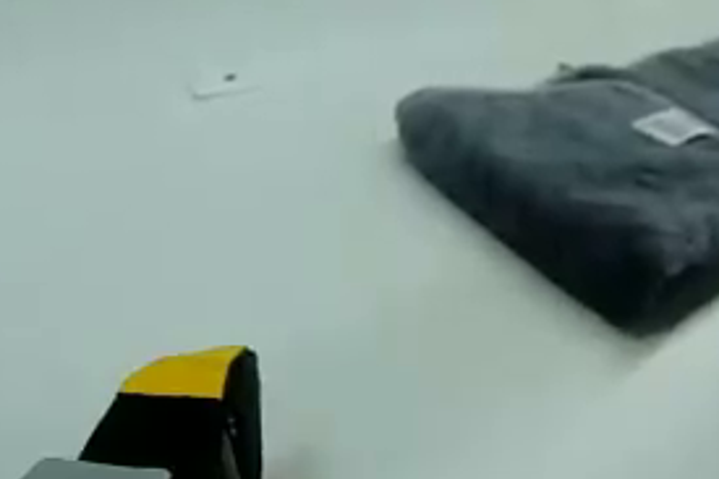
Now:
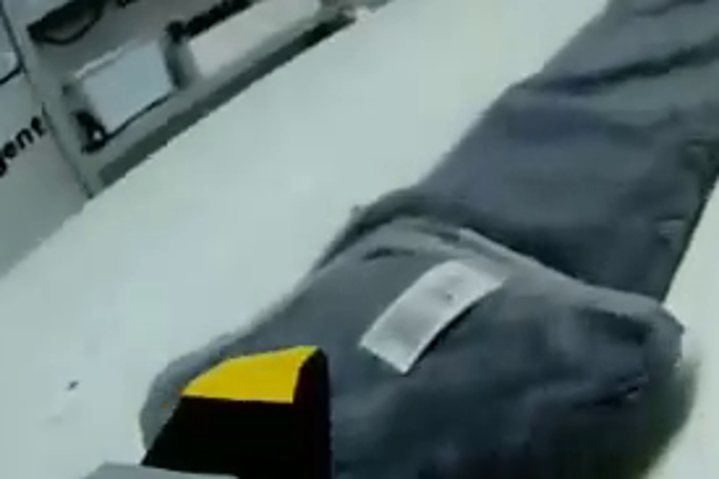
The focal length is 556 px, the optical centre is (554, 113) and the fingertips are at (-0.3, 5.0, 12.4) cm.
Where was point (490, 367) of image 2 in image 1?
out of view
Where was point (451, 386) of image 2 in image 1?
[706, 162]
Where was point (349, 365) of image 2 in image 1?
[629, 131]
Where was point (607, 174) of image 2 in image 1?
out of view
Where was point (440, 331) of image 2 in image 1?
[691, 137]
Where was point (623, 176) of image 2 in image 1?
out of view
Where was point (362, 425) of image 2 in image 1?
[653, 158]
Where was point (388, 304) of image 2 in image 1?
[646, 114]
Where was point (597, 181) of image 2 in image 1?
out of view
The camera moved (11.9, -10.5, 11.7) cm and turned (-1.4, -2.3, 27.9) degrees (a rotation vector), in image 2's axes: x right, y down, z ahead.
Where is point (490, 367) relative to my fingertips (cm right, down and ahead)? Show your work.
In image 1: out of view, so can't triangulate
Depth by eye ~ 15.4 cm
Right of the camera ~ -1.9 cm
Down from the camera ~ 7.6 cm
From the fingertips = (right, down, depth) - fingertips = (-1.9, 7.6, 15.4) - (-0.3, 5.0, 12.4) = (-1.6, 2.6, 3.0) cm
Would the fingertips close on that exact spot? no
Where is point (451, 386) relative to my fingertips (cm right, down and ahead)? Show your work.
In image 1: (706, 162)
Lens distortion: too large to triangulate
Depth by eye ~ 15.0 cm
Right of the camera ~ -3.1 cm
Down from the camera ~ 8.1 cm
From the fingertips = (right, down, depth) - fingertips = (-3.1, 8.1, 15.0) - (-0.3, 5.0, 12.4) = (-2.8, 3.1, 2.6) cm
Would the fingertips close on that exact spot? no
